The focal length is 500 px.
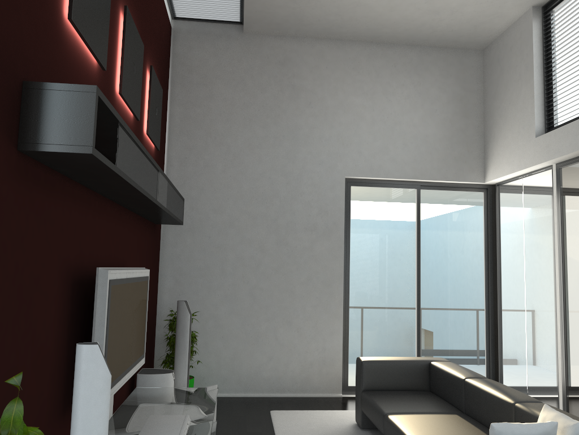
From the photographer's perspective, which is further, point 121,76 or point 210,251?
point 210,251

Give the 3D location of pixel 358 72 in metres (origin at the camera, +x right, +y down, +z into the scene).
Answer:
(0.90, -1.88, 6.52)

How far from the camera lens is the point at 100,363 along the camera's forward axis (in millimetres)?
2188

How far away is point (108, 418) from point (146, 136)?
327 cm

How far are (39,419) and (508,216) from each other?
5566 millimetres

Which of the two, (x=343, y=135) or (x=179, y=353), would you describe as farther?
(x=343, y=135)

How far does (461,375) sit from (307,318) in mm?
2248

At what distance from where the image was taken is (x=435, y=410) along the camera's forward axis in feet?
13.6

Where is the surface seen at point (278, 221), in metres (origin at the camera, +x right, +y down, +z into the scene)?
(-0.14, 0.05, 6.21)

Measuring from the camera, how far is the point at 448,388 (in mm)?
4431

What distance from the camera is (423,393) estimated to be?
4.69 meters

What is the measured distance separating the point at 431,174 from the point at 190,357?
3740mm

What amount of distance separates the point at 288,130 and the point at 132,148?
11.7 feet

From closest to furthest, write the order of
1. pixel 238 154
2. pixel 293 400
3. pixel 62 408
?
1. pixel 62 408
2. pixel 293 400
3. pixel 238 154

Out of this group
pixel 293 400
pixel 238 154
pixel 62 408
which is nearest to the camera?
pixel 62 408

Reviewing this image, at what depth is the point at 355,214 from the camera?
21.1 ft

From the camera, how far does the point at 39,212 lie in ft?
7.74

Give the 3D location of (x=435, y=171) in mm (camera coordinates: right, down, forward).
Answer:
(1891, -596, 6489)

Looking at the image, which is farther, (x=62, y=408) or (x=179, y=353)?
(x=179, y=353)

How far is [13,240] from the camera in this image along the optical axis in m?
2.10

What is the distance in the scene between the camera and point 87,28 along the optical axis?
9.19ft

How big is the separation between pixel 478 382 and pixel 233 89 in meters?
4.35

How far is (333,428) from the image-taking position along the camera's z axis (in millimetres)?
4817
